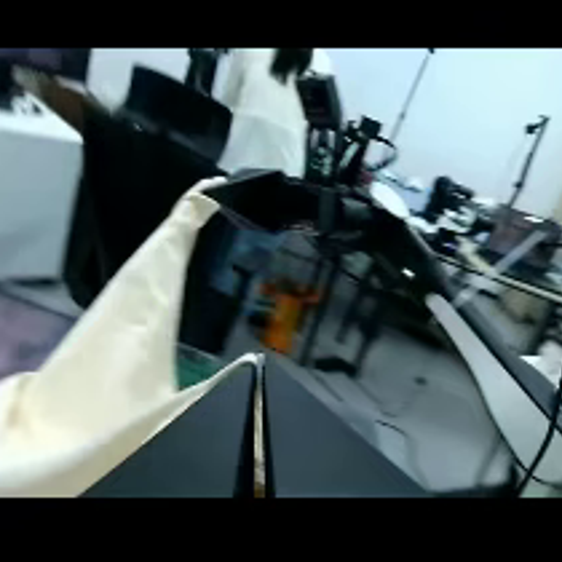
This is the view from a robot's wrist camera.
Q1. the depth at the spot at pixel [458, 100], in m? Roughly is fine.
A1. It's roughly 4.08 meters from the lens.

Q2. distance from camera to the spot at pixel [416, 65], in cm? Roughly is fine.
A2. 404 centimeters, roughly.

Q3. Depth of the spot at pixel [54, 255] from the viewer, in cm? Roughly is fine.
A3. About 283 centimeters.

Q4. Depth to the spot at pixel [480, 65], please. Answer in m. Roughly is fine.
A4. Looks like 4.02 meters.

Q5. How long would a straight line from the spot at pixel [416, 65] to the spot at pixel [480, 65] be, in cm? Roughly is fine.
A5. Roughly 39 centimeters.

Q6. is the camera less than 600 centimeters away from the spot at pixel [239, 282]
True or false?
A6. True

